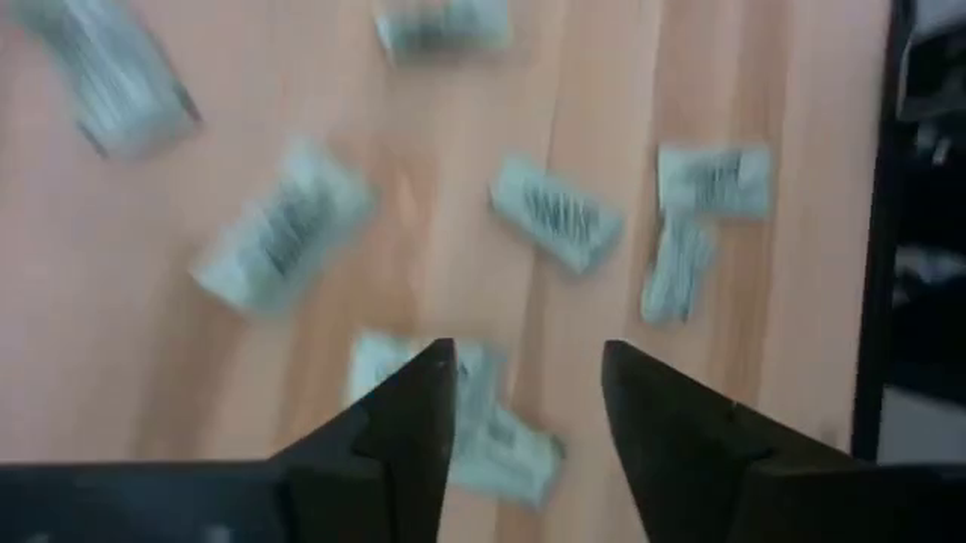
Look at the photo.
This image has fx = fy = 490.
Operator: To bring the green-white packet at (269, 255) toward the pale green packet at (575, 227), should the gripper drag it leftward in the image?
Robot: No.
Operator: Moving the green-white packet at (269, 255) away from the photo's centre by pulling: which side is the puller on, right or left?
Robot: Left.
